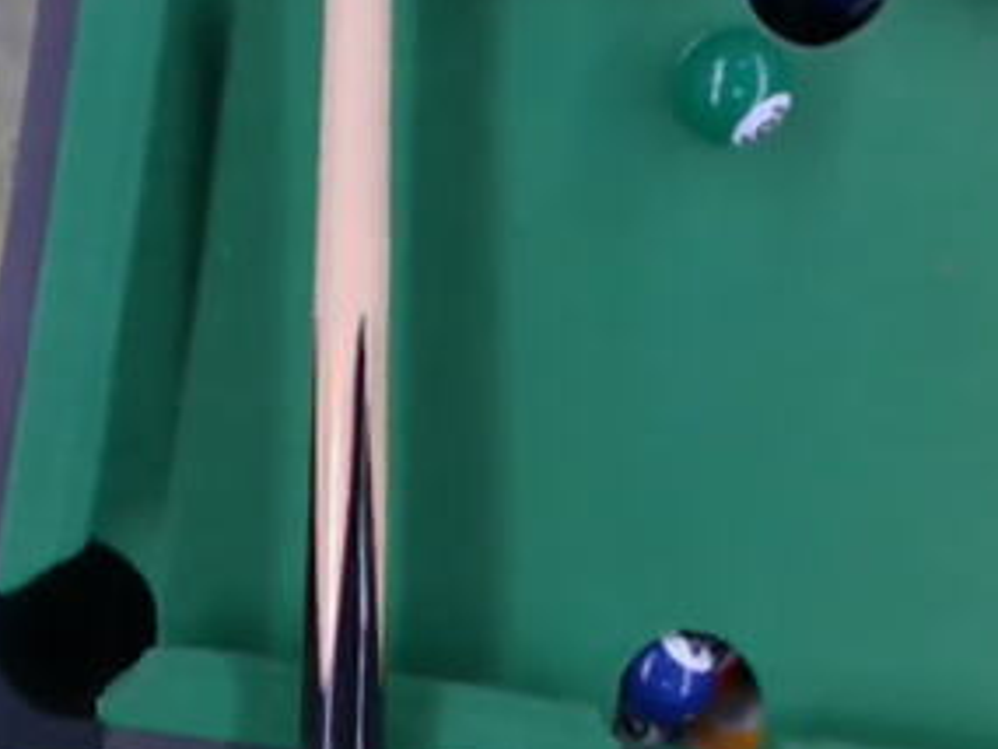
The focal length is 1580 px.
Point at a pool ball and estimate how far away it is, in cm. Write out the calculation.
Location: (670, 673)
Opposite edges: (670, 635), (670, 726)
Apparent size = 726 - 635 = 91 px
True size ≈ 2.2 cm
Distance = focal length · true size / apparent size = 1580 · 2.2 / 91 = 38.2 cm
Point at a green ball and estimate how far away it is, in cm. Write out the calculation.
Location: (733, 71)
Opposite edges: (731, 29), (731, 145)
Apparent size = 145 - 29 = 116 px
True size ≈ 2.5 cm
Distance = focal length · true size / apparent size = 1580 · 2.5 / 116 = 34.1 cm
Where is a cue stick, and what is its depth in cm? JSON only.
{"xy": [344, 736], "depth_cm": 34.4}
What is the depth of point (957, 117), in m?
0.37
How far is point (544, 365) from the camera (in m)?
0.37
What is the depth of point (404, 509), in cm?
37.4
